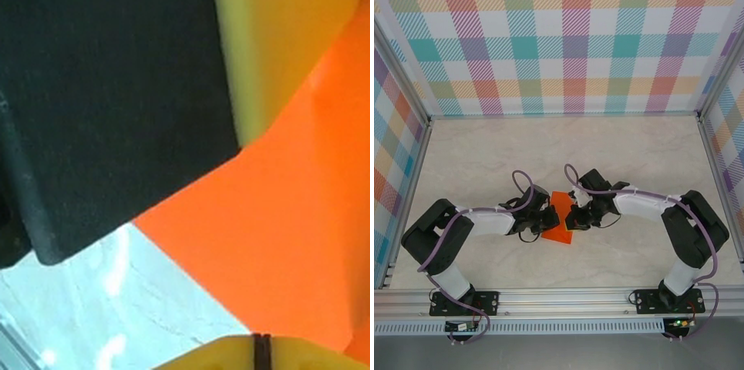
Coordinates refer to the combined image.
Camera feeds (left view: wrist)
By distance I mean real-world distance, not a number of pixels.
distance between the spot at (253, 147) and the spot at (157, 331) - 0.089 m.
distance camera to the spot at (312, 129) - 0.131 m.
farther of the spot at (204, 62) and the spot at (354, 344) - The spot at (354, 344).
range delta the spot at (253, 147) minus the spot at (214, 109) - 0.055 m.
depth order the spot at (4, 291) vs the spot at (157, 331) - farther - The spot at (4, 291).
